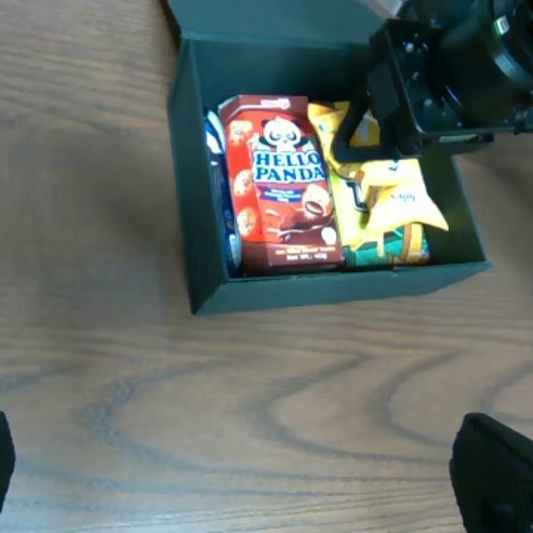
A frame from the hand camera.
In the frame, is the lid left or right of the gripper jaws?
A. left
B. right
B
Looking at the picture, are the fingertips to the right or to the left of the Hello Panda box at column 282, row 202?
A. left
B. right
A
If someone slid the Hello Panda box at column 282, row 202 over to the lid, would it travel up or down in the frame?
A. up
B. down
A
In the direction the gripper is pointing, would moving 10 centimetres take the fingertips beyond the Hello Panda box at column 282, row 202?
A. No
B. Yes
A
